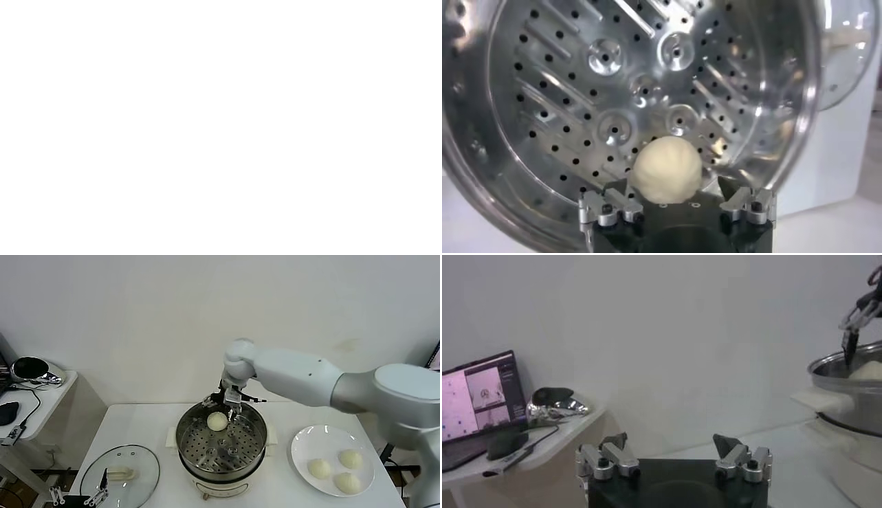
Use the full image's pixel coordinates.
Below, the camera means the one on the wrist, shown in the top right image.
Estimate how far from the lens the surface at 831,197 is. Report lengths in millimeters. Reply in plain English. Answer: The estimated depth of the surface at 831,197 from the camera is 569 mm.
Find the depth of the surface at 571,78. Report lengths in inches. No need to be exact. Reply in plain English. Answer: The surface at 571,78 sits 9 in from the camera.
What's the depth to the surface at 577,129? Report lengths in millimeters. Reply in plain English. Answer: The surface at 577,129 has a depth from the camera of 229 mm.
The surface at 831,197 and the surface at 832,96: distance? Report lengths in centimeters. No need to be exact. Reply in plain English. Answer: distance from the surface at 831,197 to the surface at 832,96 is roughly 26 cm
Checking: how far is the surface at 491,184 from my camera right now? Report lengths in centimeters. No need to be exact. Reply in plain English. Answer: The surface at 491,184 is at a depth of 17 cm.
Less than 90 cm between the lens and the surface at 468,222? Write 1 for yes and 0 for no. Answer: 1
